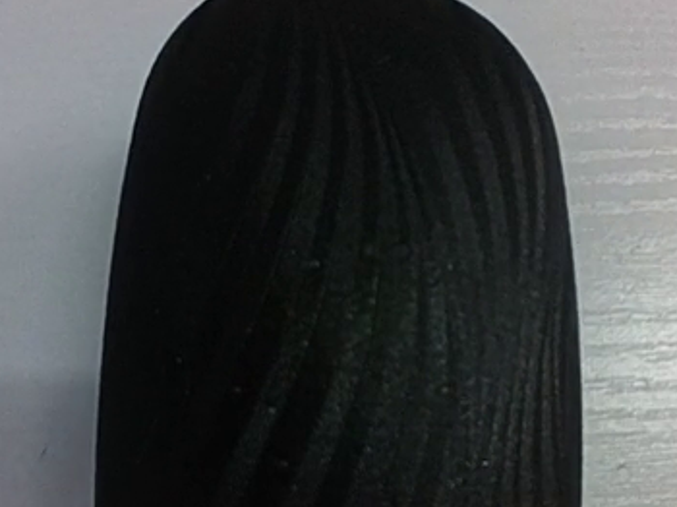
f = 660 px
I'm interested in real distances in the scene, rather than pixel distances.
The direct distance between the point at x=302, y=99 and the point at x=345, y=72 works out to 0.007 m.
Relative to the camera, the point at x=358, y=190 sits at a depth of 0.080 m.
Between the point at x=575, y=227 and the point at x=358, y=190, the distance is 0.052 m.
